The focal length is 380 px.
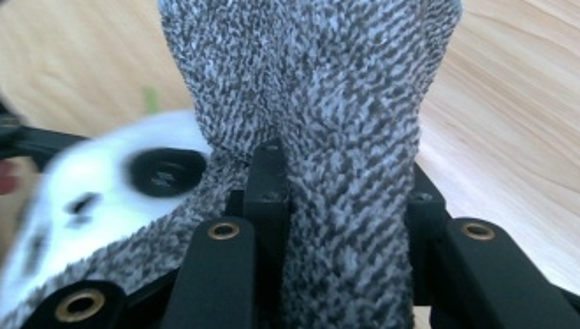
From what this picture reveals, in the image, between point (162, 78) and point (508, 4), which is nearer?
point (508, 4)

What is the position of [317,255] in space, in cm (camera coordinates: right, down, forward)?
(0.5, 1.7, 7.4)

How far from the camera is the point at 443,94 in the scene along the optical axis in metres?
0.20

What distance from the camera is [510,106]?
19.1 centimetres

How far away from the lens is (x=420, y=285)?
78mm

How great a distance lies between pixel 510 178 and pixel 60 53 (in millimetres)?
306

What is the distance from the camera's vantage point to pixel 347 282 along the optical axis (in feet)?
0.23

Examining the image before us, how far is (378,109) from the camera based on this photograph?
7.9 cm

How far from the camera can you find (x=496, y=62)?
0.20 meters

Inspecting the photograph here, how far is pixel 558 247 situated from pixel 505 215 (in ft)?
0.08

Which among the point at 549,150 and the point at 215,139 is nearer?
the point at 215,139

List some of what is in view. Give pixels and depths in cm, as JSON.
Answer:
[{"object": "knit", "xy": [320, 113], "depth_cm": 8.2}]

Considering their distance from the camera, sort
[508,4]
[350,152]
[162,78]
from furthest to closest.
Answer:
[162,78] → [508,4] → [350,152]

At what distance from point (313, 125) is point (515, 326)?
50 millimetres

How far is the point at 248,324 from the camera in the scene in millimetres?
52

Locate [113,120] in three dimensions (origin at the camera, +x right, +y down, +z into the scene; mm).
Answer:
(-116, -29, 251)

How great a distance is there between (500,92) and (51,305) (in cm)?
20.7

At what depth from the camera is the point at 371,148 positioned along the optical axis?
0.08m
